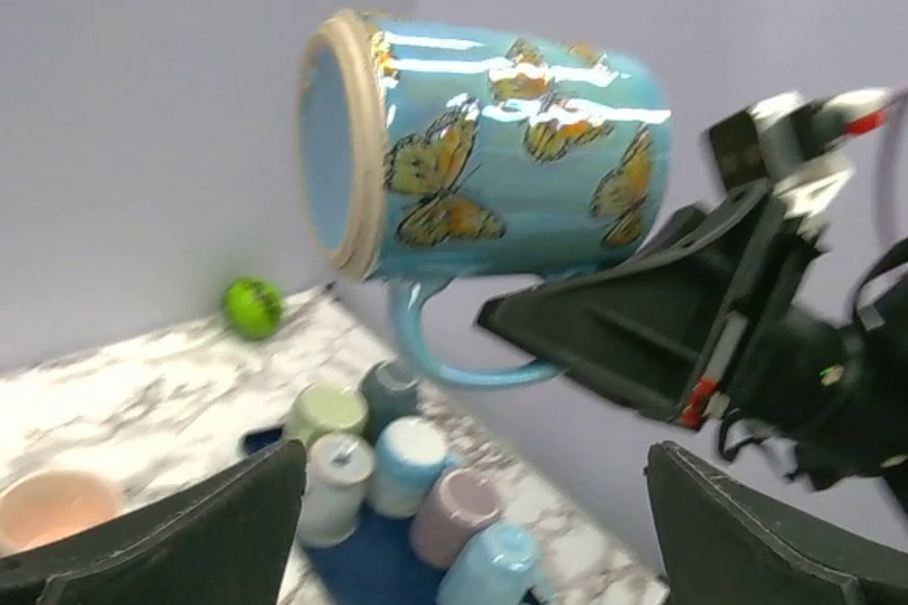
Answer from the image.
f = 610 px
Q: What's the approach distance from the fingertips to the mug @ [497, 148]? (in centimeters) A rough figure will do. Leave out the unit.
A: 9
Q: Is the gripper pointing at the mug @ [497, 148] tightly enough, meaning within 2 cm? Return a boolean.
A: false
